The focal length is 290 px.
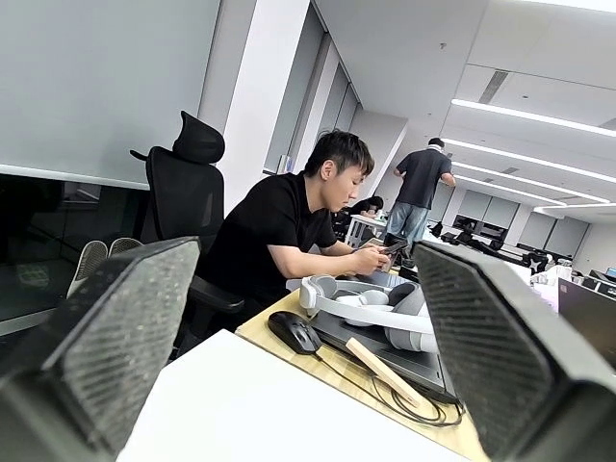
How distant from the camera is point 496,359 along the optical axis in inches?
2.36

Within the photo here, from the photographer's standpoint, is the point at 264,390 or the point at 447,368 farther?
the point at 264,390

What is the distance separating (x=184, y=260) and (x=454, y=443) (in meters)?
0.48

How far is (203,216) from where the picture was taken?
110.3cm

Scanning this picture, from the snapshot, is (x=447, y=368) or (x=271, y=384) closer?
(x=447, y=368)

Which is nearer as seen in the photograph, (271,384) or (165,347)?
(165,347)

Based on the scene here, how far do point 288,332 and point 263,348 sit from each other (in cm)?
5.2

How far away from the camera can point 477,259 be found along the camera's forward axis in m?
0.07

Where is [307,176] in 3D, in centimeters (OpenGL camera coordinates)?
(0.3, 20.1, -93.4)

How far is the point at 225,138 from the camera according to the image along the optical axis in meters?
1.35

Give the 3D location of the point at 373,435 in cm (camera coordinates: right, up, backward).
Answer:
(8.5, -24.8, -36.8)

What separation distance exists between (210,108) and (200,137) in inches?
14.40

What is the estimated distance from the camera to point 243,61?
1271 mm

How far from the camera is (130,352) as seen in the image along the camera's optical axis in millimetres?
62

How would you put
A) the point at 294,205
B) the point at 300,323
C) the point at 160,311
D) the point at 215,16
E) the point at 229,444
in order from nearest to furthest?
1. the point at 160,311
2. the point at 229,444
3. the point at 300,323
4. the point at 294,205
5. the point at 215,16

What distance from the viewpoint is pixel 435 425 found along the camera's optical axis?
42.0 cm

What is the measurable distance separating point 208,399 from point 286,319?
8.73 inches

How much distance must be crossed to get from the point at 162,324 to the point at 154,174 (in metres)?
1.00

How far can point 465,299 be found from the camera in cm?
6.9

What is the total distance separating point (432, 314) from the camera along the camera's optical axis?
0.09m

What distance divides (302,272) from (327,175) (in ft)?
1.01

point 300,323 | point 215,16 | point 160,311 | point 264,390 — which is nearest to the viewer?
point 160,311

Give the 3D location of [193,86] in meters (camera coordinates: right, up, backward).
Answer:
(-0.489, 0.664, -1.270)
